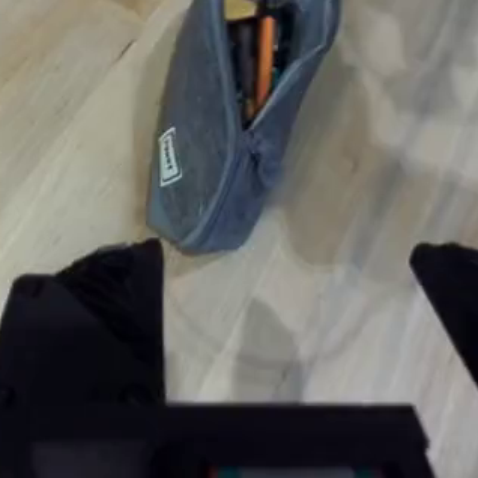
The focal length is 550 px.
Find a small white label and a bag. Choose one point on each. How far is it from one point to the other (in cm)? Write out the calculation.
Small white label: pixel (172, 175), depth ≈ 37.3 cm
Bag: pixel (215, 172), depth ≈ 33.8 cm
Difference in the image plane ≈ 2.7 cm
Depth difference = 37.3 − 33.8 = 3.5 cm
Distance = √(difference in the image plane² + depth difference²) = √(2.7² + 3.5²) = 4.4 cm
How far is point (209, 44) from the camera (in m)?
0.350
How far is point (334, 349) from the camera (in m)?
0.398
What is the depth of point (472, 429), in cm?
39.8
